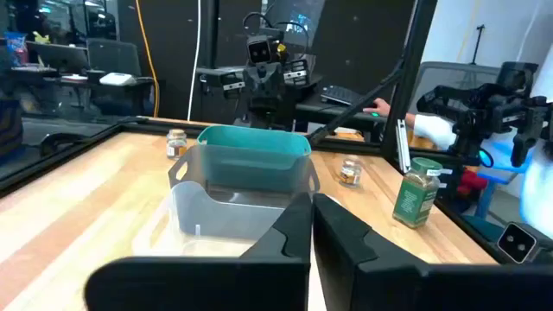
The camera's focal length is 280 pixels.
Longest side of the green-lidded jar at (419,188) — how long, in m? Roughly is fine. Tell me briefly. The estimate for the length of the green-lidded jar at (419,188) is 0.11 metres.
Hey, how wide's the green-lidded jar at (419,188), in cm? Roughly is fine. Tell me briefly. The real-world width of the green-lidded jar at (419,188) is close to 5 centimetres.
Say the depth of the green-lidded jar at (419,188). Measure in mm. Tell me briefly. The z-distance from the camera to the green-lidded jar at (419,188) is 434 millimetres.
